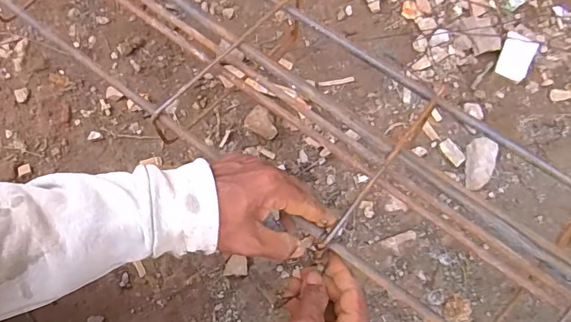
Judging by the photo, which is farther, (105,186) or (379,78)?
(379,78)

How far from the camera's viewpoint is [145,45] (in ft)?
2.108

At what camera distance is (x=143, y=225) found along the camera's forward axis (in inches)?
12.27

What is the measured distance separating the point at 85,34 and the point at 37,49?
0.071 m

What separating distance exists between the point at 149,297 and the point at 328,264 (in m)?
0.259

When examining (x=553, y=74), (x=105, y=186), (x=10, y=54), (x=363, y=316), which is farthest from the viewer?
(x=553, y=74)

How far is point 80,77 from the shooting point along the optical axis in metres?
0.621

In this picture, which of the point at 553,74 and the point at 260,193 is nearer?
the point at 260,193

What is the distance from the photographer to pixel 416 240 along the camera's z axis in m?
0.594

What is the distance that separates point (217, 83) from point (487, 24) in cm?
40.4

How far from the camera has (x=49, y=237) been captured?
11.55 inches

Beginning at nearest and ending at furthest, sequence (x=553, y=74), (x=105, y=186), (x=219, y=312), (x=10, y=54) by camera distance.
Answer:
(x=105, y=186) < (x=219, y=312) < (x=10, y=54) < (x=553, y=74)

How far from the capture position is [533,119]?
661 mm

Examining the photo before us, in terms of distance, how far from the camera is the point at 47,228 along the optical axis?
29.4cm

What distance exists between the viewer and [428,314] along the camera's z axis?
1.253ft

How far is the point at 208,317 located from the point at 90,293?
0.155 m

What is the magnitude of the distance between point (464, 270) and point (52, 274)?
1.575 feet

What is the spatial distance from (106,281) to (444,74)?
55.1 centimetres

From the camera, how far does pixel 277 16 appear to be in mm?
674

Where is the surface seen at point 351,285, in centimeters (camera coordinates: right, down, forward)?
(5.8, 11.1, 39.9)

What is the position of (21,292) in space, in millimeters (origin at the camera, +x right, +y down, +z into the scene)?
(-192, 95, 303)

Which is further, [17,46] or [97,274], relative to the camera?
[17,46]

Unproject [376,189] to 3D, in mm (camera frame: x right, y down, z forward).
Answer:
(120, 39, 609)
